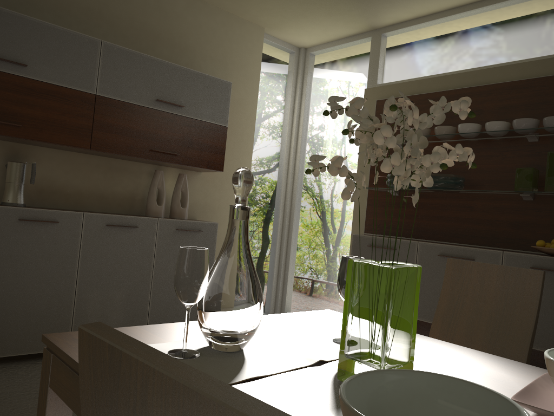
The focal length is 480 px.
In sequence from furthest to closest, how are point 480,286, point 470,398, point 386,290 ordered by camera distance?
point 480,286
point 386,290
point 470,398

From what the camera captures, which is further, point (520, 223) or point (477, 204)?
point (477, 204)

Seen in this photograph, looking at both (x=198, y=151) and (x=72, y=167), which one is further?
(x=198, y=151)

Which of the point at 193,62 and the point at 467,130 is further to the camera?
the point at 193,62

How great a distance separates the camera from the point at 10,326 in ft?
10.2

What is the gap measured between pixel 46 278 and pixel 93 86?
53.7 inches

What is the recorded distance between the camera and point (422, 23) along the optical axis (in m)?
4.23

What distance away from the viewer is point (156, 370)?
11.2 inches

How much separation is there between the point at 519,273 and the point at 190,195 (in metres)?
3.14

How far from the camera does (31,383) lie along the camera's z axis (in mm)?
2820

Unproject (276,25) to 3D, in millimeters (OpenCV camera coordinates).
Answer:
(-8, -1802, 4748)

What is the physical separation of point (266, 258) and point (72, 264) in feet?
7.38

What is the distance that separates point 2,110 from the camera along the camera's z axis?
3.01 meters

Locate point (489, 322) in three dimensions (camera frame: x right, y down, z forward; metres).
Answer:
(0.76, 0.41, 1.70)

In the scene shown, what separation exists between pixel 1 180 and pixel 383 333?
3.24m

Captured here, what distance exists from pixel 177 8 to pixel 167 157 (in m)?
1.38

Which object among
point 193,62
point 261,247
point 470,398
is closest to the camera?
point 470,398

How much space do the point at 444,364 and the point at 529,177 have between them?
93.6 inches

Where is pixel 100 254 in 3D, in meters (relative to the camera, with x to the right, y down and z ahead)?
(-1.28, 0.33, 3.47)

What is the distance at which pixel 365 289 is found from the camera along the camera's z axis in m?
0.95

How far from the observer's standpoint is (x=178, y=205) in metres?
4.02

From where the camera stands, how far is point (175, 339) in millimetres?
1177

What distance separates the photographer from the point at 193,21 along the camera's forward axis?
169 inches
